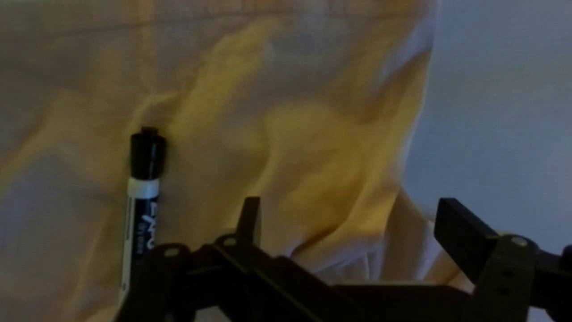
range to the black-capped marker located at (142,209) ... 7.6 inches.
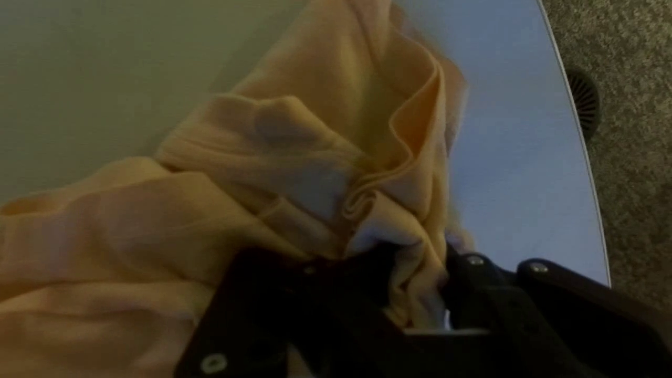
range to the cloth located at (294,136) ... 5.1 inches.
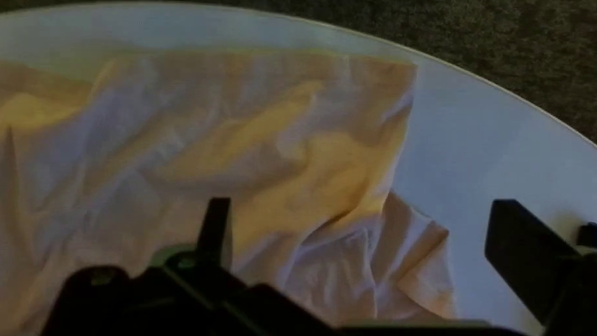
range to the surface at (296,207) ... 15.7 inches.
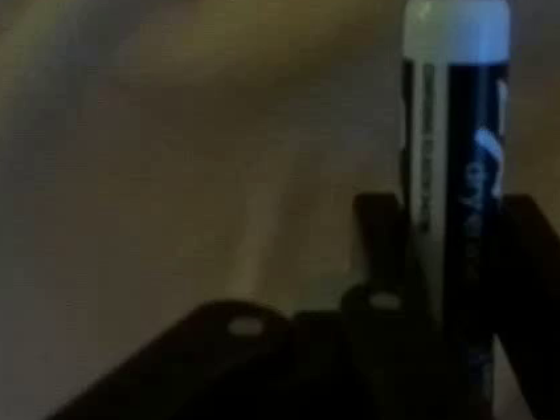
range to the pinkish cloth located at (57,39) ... 7.8 inches.
